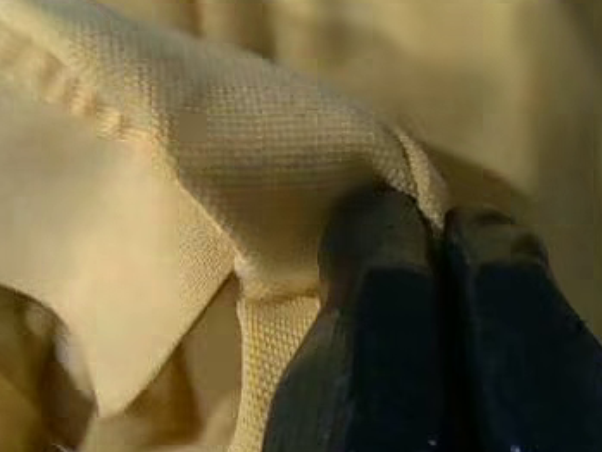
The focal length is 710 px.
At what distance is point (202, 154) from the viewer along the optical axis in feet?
0.30

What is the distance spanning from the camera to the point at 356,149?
0.09 m

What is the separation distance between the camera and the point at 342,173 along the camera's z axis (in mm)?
94

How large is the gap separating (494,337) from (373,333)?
0.01m

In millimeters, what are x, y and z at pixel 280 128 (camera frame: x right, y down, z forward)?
(-3, -13, 93)

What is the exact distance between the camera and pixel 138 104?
0.302ft

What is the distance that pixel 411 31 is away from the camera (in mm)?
129

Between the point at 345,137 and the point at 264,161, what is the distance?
0.01 meters

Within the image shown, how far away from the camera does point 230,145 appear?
3.64 inches

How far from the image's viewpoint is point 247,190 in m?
0.09

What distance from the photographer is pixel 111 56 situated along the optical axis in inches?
3.72

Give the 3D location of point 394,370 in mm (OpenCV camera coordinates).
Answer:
(8, 13, 62)

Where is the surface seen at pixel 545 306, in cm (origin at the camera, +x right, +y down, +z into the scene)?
(2.4, 0.8, 6.9)

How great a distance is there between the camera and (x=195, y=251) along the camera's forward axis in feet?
0.37
